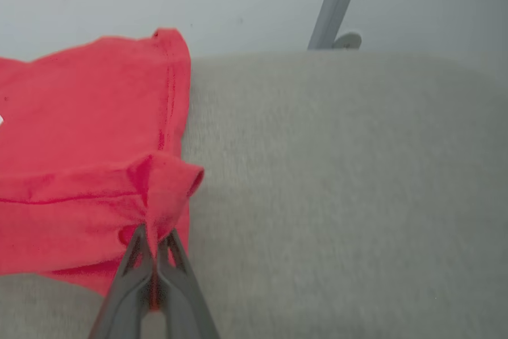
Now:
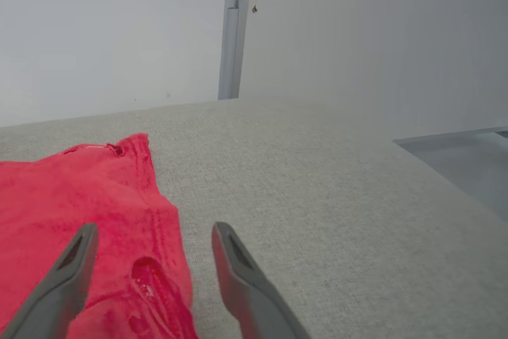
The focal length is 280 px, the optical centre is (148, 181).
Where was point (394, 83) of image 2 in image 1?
out of view
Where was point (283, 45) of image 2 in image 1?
out of view
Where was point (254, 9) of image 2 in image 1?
out of view
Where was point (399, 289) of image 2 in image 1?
out of view
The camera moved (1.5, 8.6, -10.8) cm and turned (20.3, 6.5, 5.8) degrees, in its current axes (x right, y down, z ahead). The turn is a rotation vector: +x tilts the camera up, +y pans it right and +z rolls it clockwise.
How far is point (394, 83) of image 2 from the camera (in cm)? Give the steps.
Match in image 1: out of view, so can't triangulate
Depth: about 66.8 cm
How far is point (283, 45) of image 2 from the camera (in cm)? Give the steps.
Match in image 1: out of view, so can't triangulate
Depth: about 57.8 cm
